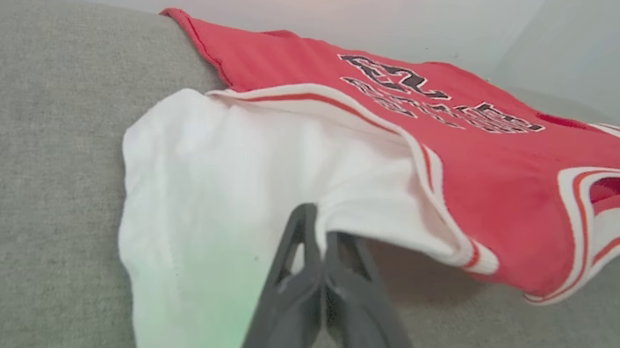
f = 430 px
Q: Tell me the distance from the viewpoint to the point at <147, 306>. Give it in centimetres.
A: From the lens, the point at <147, 306> is about 14.8 centimeters away.
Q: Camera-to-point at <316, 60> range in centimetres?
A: The point at <316, 60> appears at a camera distance of 31.6 centimeters.
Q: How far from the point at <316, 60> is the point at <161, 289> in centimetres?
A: As the crow flies, the point at <161, 289> to the point at <316, 60> is 21.6 centimeters.
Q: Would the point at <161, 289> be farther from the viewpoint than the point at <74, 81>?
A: No.
